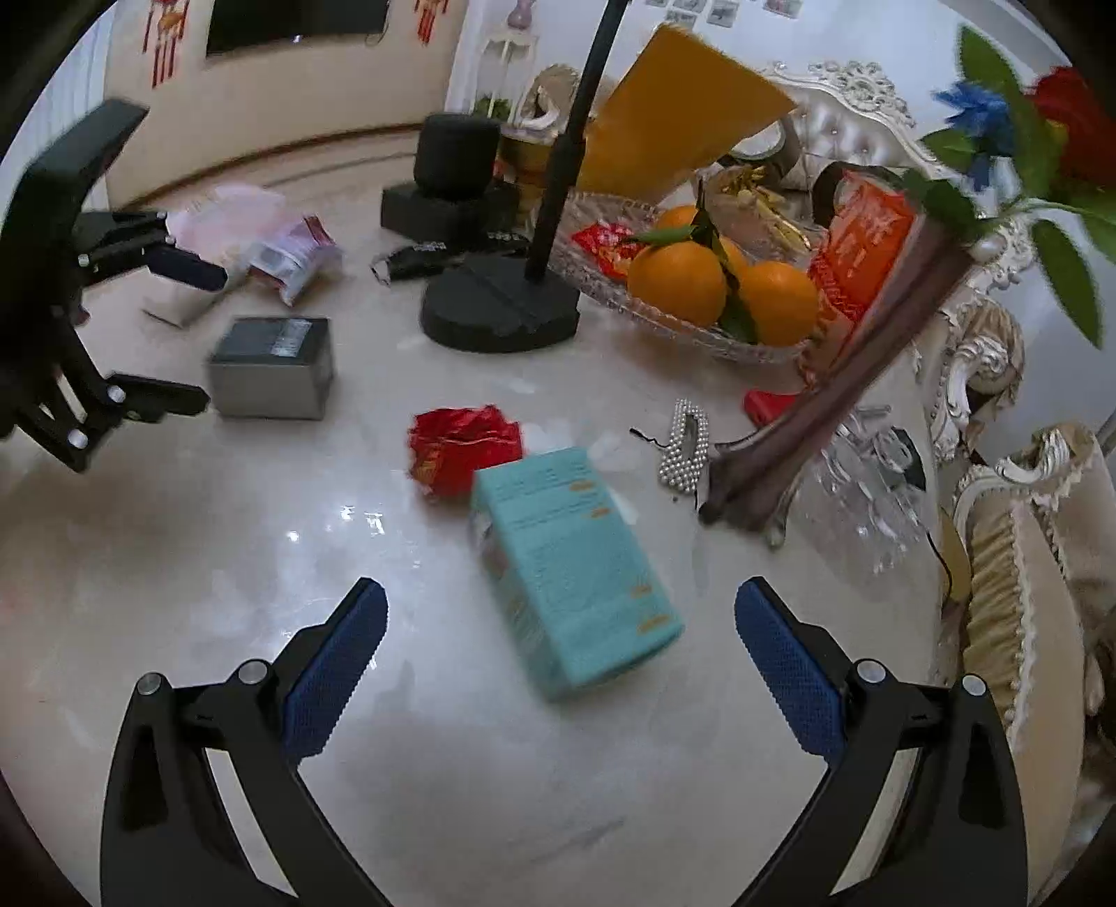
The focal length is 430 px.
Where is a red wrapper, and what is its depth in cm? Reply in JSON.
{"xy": [464, 447], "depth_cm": 17.8}
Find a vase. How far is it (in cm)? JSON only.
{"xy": [824, 426], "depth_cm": 18.9}
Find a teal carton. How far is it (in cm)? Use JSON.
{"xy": [572, 559], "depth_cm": 14.5}
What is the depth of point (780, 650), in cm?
8.1
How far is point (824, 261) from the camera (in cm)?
34.2
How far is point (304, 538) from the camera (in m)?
0.169
